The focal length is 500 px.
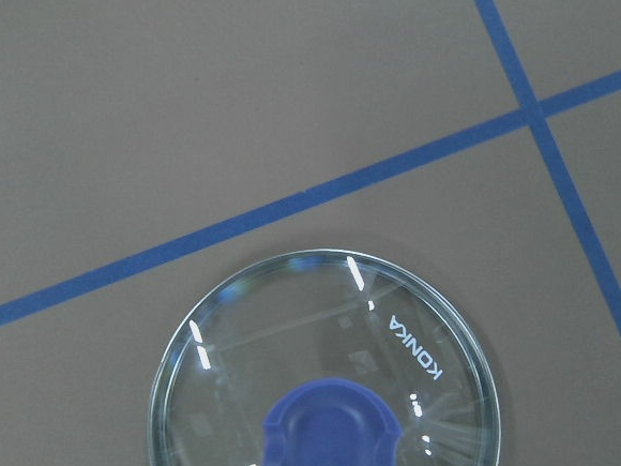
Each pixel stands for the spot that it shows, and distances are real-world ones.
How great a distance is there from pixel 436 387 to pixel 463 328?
3.4 centimetres

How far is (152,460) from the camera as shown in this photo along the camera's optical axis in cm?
24.7

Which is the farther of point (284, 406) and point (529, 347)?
point (529, 347)

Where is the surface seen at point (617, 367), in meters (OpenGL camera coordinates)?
(0.160, -0.071, -0.258)

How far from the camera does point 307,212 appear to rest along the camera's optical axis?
0.868 feet

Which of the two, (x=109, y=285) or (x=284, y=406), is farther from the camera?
(x=109, y=285)

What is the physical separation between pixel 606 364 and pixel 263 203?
0.199 metres

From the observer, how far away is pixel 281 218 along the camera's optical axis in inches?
10.40

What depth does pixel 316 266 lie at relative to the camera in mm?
261

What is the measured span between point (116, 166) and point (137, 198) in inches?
0.83

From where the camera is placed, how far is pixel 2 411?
254 millimetres

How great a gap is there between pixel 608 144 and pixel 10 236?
12.75 inches

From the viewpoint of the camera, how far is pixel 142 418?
0.834 feet

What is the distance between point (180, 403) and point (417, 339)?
0.415ft

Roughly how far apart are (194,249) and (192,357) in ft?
0.184

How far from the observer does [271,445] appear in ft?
0.660

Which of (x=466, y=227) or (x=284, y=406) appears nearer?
(x=284, y=406)

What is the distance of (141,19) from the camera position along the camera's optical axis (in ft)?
0.893

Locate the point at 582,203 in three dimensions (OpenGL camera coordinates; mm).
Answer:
(146, 16, -266)

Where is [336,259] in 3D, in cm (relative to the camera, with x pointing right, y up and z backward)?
(1.4, -1.4, -26.0)

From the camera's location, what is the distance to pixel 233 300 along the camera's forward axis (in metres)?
0.260
